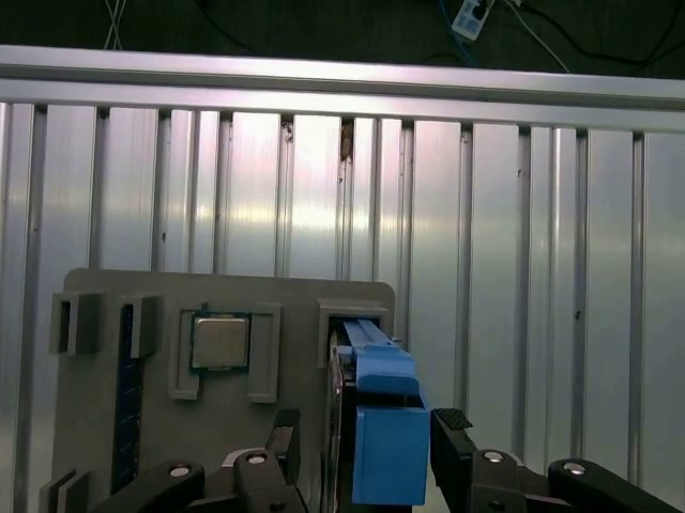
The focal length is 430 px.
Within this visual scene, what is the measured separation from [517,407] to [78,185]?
0.323 m

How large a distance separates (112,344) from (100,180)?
0.107 m

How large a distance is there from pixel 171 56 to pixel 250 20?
0.980 m

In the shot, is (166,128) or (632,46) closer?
(166,128)

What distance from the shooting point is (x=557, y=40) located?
1163 mm

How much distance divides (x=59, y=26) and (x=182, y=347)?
49.50 inches

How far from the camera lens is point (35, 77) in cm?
27.7

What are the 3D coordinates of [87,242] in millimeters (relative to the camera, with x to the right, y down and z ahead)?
(-164, -13, 273)

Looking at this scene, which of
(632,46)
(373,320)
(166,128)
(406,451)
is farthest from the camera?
(632,46)

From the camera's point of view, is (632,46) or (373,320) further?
(632,46)

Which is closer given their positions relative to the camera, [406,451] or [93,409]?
[406,451]

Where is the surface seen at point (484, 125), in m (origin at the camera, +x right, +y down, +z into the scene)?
(0.097, -0.092, 0.285)

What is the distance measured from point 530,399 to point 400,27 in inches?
43.85

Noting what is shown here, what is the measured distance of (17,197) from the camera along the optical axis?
0.272 metres

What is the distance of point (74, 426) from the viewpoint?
0.849 ft

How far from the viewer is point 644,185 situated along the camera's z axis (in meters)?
0.288

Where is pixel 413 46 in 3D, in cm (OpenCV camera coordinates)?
(19.7, -57.6, 113.0)

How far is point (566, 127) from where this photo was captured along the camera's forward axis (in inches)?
11.34

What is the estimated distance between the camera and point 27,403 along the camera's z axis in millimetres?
268

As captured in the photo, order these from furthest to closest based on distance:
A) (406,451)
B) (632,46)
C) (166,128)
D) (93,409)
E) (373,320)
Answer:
(632,46) > (166,128) > (93,409) > (373,320) > (406,451)

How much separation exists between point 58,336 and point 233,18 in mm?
1112

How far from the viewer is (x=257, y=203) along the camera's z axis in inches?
10.94

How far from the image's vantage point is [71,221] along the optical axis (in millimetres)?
273
